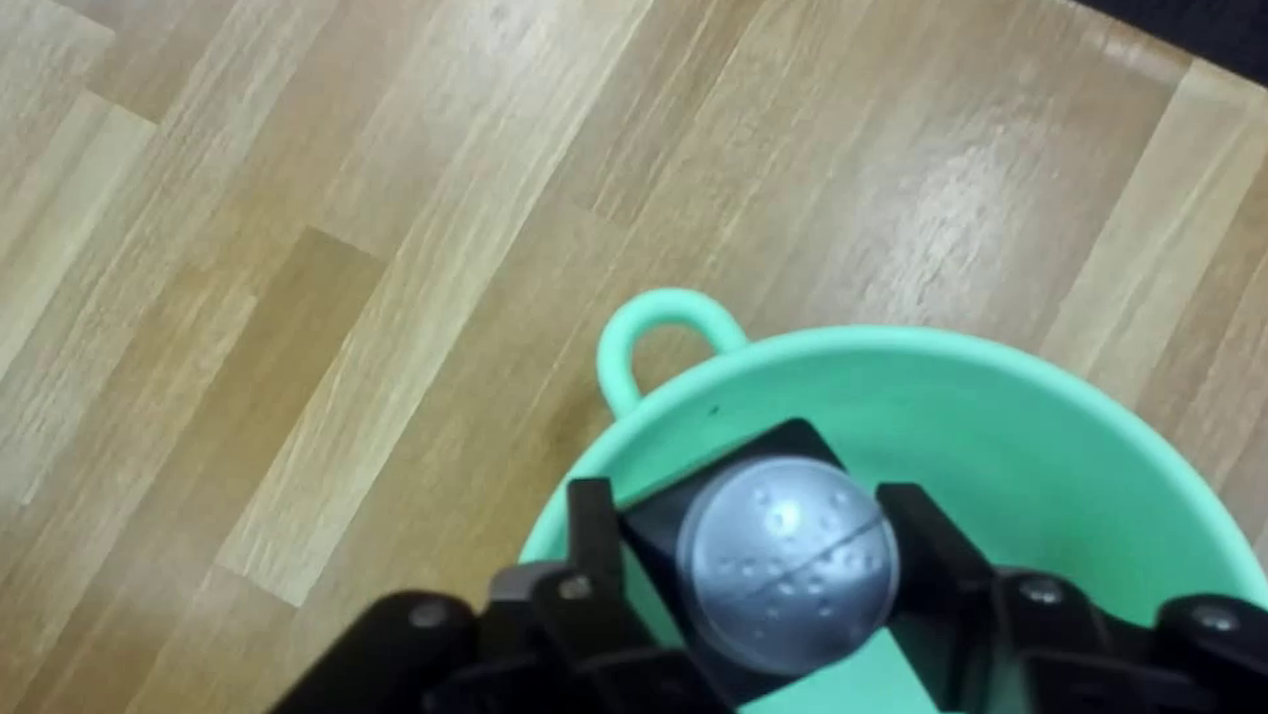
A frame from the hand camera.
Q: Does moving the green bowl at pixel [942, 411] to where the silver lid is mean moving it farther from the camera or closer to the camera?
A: closer
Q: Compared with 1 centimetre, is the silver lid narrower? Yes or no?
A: no
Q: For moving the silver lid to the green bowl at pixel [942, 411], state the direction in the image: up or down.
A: up
